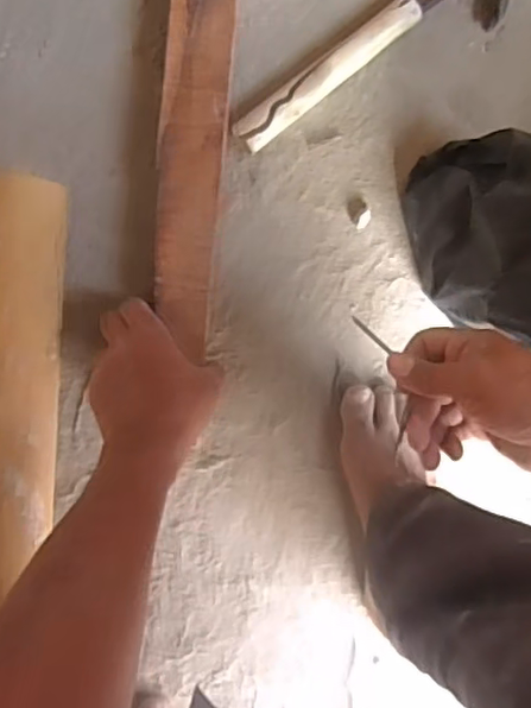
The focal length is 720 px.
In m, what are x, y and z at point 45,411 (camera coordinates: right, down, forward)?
(-0.177, 0.046, 0.578)

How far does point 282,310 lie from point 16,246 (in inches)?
9.06

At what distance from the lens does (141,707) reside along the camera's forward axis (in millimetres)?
656

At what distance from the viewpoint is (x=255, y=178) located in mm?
620

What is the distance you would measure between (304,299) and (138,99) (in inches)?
8.84

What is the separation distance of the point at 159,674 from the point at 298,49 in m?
0.57

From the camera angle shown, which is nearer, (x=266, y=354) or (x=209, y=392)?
(x=209, y=392)

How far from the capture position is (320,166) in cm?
62.5

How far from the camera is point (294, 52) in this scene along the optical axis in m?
0.61

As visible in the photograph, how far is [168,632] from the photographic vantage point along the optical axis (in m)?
0.66

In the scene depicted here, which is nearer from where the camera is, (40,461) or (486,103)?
(40,461)

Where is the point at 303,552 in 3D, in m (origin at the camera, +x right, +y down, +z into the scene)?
(0.034, 0.180, 0.663)

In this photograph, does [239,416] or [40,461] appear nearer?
[40,461]

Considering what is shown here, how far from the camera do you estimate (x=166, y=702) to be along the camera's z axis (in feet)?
2.16

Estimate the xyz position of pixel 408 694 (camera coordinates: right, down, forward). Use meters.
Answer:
(0.131, 0.313, 0.680)

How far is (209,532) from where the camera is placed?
0.66 meters

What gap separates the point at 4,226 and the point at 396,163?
0.34 metres

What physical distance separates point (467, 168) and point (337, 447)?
0.871 feet

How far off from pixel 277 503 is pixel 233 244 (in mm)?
238

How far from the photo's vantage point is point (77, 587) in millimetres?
375

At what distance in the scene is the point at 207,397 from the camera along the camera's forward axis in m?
0.55
